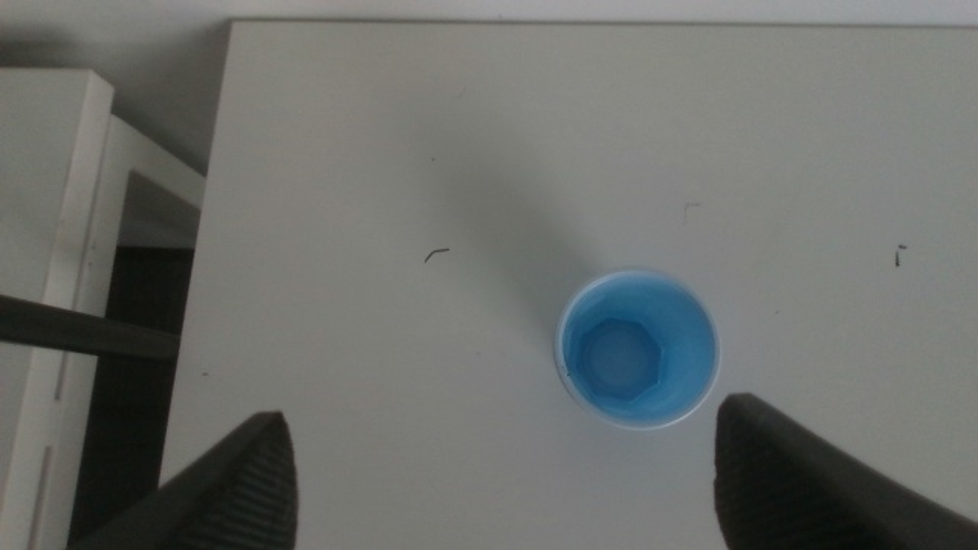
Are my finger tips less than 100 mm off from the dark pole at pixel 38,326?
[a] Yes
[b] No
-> [b] No
